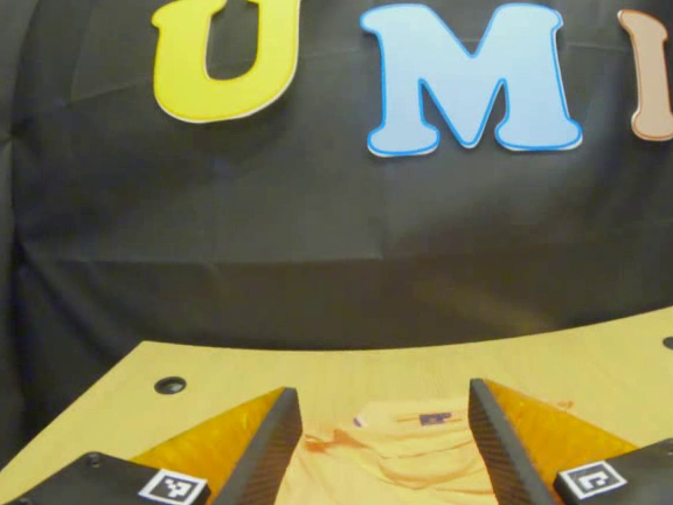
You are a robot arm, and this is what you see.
> Estimate depth: the orange short-sleeved polo shirt at column 396, row 491. Answer in cm. Answer in a sentence.
The distance from the camera to the orange short-sleeved polo shirt at column 396, row 491 is 30.8 cm.
> Point column 522, row 262 and the black cloth wall at column 333, row 226: distance? Answer in cm. Answer in a sentence.
Going straight from point column 522, row 262 to the black cloth wall at column 333, row 226 covers 33.2 cm.
> What's the depth to the black cloth wall at column 333, row 226? Answer in cm. Answer in a sentence.
Along the camera's viewing axis, the black cloth wall at column 333, row 226 is 61.4 cm out.
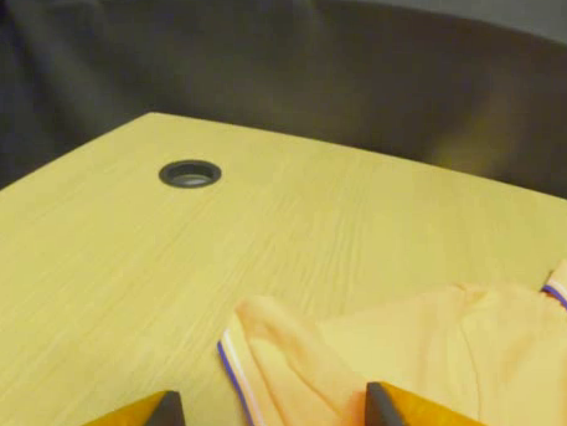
> Estimate depth: the orange polo shirt at column 509, row 363. Answer in cm. Answer in a sentence.
The distance from the camera to the orange polo shirt at column 509, row 363 is 17.4 cm.
> Point column 49, row 376 and point column 175, row 330: distance? Answer in cm. Answer in a sentence.
Going straight from point column 49, row 376 to point column 175, row 330 covers 6.7 cm.
> What's the depth to point column 183, row 394? Answer in cm. Answer in a sentence.
Along the camera's viewing axis, point column 183, row 394 is 15.0 cm out.
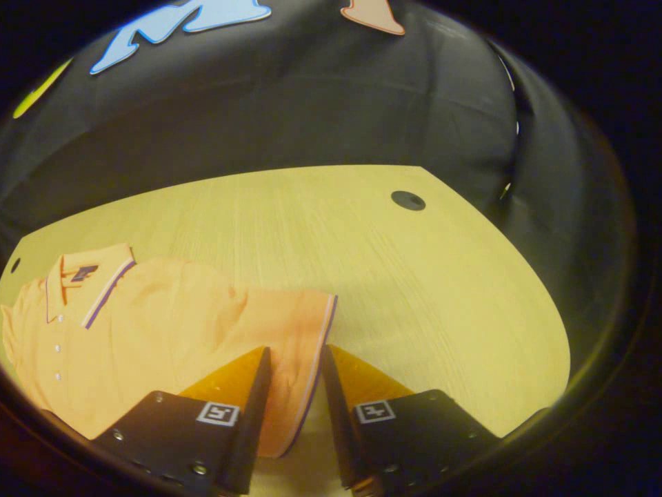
> Estimate depth: the tabletop at column 408, row 201. Answer in cm. Answer in a sentence.
The distance from the camera to the tabletop at column 408, row 201 is 30.4 cm.
> The wooden table at column 370, row 262 and the orange polo shirt at column 149, row 324: distance? Answer in cm. Answer in a sentence.
Going straight from the wooden table at column 370, row 262 to the orange polo shirt at column 149, row 324 covers 20.8 cm.
> What's the depth to the orange polo shirt at column 149, row 324? Answer in cm. Answer in a sentence.
Along the camera's viewing axis, the orange polo shirt at column 149, row 324 is 12.4 cm out.
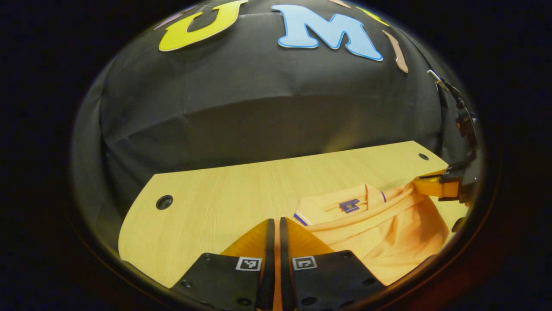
> Estimate depth: the orange shirt at column 379, row 235. Answer in cm. Answer in a sentence.
The distance from the camera to the orange shirt at column 379, row 235 is 13.4 cm.
> The orange shirt at column 379, row 235 and point column 333, row 199: distance? Answer in cm. Answer in a sentence.
Going straight from the orange shirt at column 379, row 235 to point column 333, row 199 covers 11.8 cm.
> What's the depth to point column 196, row 220? Answer in cm. Answer in a sentence.
Along the camera's viewing axis, point column 196, row 220 is 19.3 cm out.
